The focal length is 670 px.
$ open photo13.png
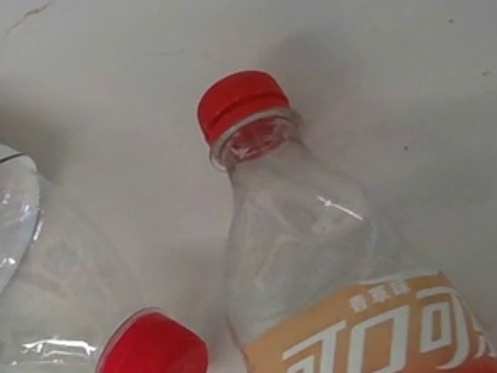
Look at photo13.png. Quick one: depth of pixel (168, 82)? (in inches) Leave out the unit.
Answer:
10.4
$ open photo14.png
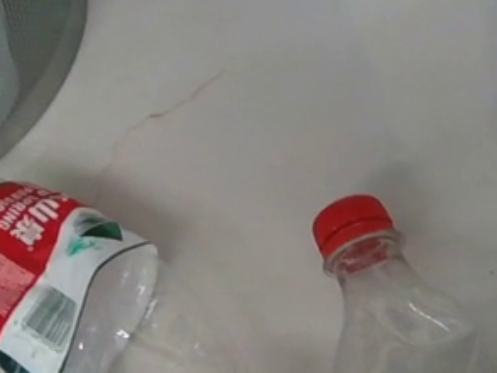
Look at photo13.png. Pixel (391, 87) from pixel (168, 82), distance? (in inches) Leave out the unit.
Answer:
3.4
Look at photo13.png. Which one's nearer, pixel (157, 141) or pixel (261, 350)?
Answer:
pixel (261, 350)
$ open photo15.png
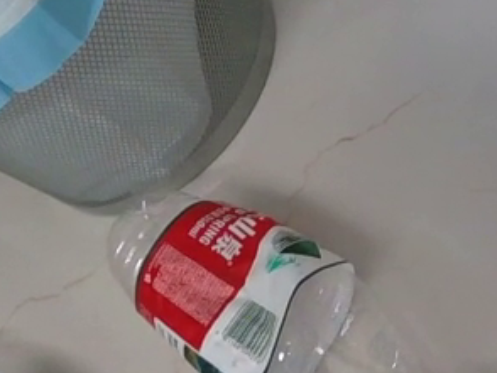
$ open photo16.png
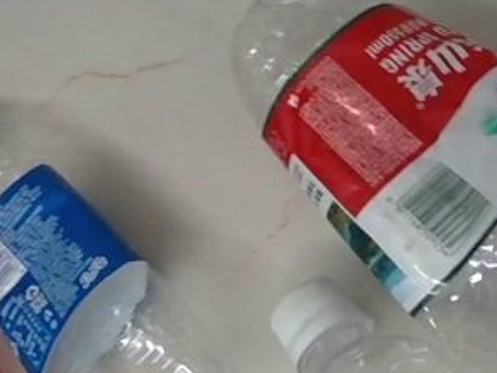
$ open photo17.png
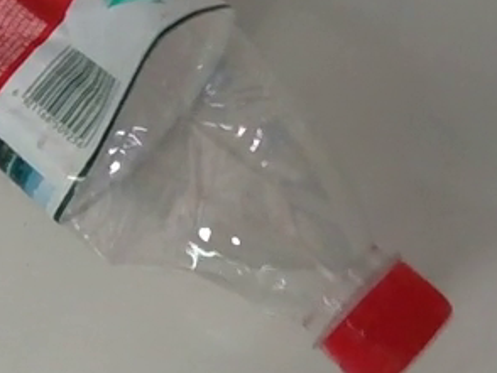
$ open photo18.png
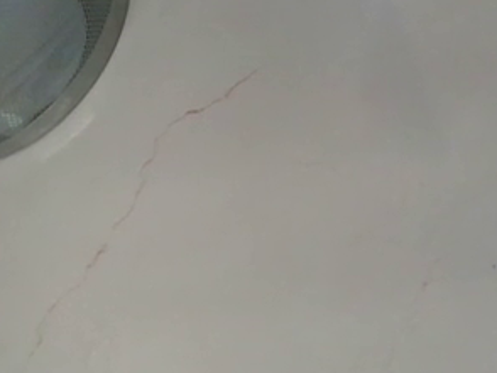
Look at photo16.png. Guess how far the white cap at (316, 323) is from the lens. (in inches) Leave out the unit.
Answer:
9.2
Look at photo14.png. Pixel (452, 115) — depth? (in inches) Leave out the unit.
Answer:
11.7
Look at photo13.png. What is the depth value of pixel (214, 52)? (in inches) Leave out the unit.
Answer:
10.3
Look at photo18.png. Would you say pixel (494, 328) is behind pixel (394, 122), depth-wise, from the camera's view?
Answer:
No
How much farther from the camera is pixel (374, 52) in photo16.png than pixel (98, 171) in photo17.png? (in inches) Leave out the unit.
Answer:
2.2
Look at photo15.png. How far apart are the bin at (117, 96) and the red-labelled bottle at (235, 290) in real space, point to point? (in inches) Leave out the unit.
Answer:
5.1
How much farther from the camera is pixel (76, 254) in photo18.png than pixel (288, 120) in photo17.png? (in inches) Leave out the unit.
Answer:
6.6
